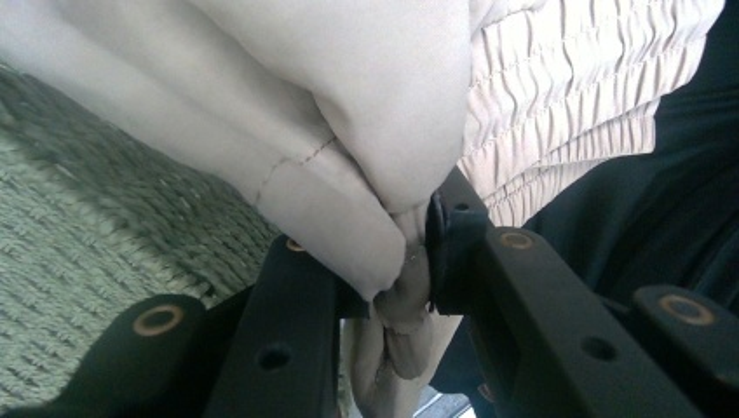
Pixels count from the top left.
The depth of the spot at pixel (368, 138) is 7 centimeters.
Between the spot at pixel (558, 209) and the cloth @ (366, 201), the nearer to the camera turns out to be the cloth @ (366, 201).
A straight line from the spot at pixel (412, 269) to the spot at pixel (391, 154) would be 3 centimeters long.
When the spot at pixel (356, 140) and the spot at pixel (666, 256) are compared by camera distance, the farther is the spot at pixel (666, 256).
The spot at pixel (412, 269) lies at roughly 9 centimeters from the camera.
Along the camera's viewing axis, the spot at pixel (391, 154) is 7 centimeters out.
